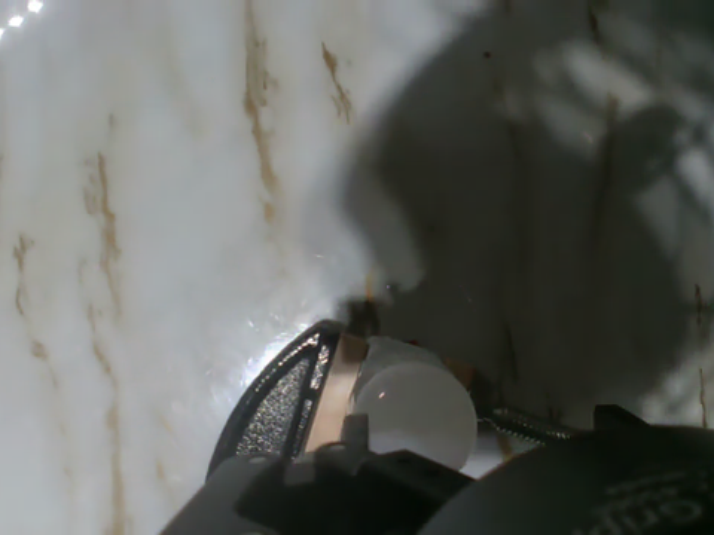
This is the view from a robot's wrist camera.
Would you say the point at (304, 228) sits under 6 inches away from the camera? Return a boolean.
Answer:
false
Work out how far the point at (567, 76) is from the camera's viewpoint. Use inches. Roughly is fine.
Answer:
Roughly 14 inches from the viewpoint.
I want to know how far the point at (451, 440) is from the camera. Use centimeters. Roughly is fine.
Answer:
Roughly 25 centimeters.
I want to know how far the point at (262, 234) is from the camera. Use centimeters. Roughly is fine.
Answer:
The point at (262, 234) sits about 36 centimeters away.
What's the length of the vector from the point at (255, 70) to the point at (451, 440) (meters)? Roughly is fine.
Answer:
Around 0.22 meters, point to point.
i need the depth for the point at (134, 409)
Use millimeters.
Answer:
Roughly 358 millimeters from the viewpoint.
